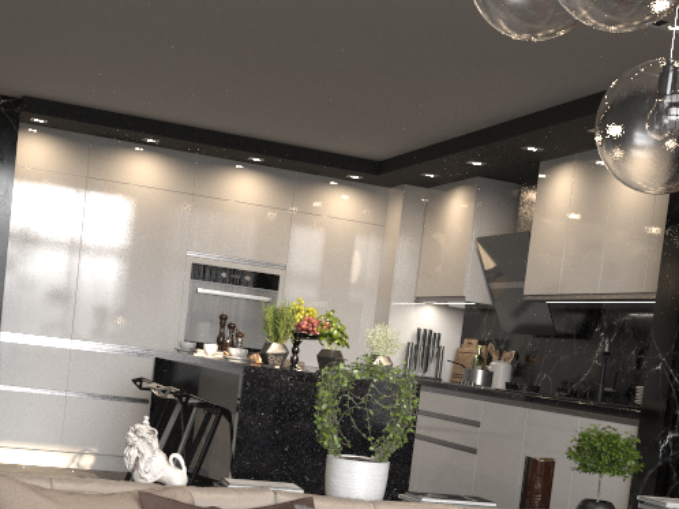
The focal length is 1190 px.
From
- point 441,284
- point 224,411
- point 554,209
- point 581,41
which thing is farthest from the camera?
point 441,284

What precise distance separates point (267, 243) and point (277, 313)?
319cm

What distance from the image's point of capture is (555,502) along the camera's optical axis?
244 inches

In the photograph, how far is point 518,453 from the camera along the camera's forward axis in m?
6.65

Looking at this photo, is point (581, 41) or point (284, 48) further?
point (284, 48)

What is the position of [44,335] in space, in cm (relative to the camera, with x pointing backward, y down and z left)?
(-834, 56, 203)

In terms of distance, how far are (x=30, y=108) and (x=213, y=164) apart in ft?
4.54

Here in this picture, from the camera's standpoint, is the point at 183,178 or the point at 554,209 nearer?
the point at 554,209

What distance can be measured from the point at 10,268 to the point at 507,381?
346 centimetres

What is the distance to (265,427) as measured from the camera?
5568mm

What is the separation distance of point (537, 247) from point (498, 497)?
1.52m

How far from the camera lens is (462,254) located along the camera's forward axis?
27.0 ft

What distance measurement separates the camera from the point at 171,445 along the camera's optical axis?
25.0ft

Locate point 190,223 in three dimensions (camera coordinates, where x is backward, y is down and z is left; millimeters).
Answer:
(-8706, -209, 1059)

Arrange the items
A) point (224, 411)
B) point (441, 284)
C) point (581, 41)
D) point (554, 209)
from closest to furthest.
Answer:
1. point (581, 41)
2. point (224, 411)
3. point (554, 209)
4. point (441, 284)

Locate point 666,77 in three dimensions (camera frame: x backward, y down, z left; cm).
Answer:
(-214, -30, -57)

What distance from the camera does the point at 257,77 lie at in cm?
656

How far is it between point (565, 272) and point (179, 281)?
303cm

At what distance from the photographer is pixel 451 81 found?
609 cm

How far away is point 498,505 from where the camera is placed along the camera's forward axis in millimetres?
6787

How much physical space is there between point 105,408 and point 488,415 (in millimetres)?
2891

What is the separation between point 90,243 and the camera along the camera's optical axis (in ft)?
27.8

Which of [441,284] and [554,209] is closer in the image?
[554,209]
